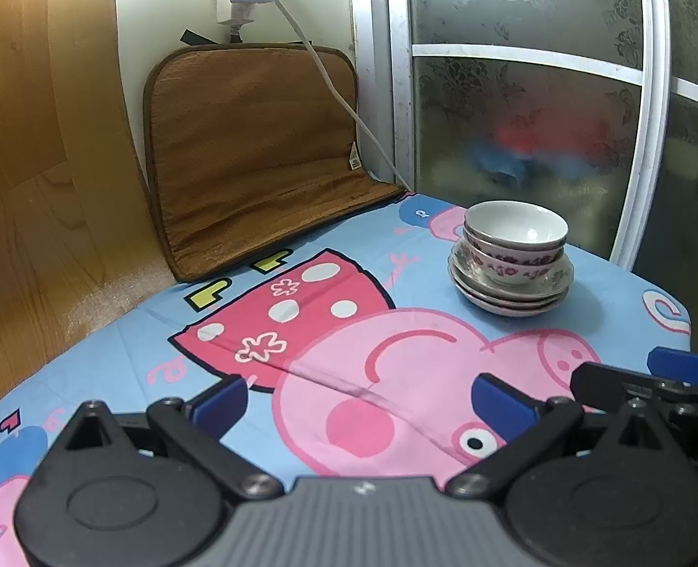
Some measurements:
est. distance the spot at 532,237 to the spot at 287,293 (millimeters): 238
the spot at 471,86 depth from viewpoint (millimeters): 500
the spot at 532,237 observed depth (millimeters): 289
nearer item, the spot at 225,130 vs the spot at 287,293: spot at 287,293
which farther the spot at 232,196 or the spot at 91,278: spot at 232,196
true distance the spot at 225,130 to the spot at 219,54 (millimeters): 106
